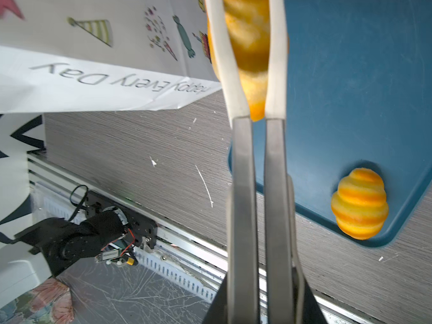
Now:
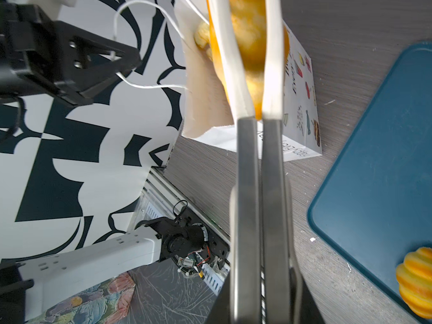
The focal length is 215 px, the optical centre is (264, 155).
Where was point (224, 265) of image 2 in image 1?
[157, 242]
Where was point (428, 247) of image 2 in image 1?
[361, 168]
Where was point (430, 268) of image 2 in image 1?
[364, 193]
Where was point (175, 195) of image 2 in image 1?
[71, 180]
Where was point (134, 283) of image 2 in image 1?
[66, 287]
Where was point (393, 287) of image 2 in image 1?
[330, 217]
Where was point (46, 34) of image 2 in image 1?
moved
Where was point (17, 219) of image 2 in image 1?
out of view
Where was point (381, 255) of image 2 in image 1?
[315, 188]
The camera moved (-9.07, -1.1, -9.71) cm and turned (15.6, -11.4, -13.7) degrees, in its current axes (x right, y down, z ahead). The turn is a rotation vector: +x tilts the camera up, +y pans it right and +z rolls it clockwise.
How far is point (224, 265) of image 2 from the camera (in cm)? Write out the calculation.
In image 1: (157, 242)
Lens distortion: small, but non-square pixels can throw off triangulation
Estimated depth: about 53.7 cm
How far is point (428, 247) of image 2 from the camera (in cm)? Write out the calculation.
In image 1: (361, 168)
Lens distortion: small, but non-square pixels can throw off triangulation
Estimated depth: about 33.9 cm
